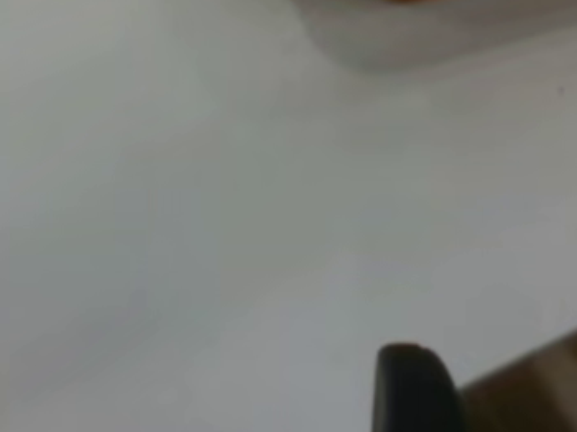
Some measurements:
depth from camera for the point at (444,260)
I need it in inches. Maybe 16.8 inches.
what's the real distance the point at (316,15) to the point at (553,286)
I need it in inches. About 6.6 inches, straight-line.
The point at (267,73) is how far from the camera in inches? Close to 18.3 inches.
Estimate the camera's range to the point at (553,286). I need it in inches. The point at (553,286) sits about 16.8 inches away.
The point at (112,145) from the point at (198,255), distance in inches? ~2.6 inches
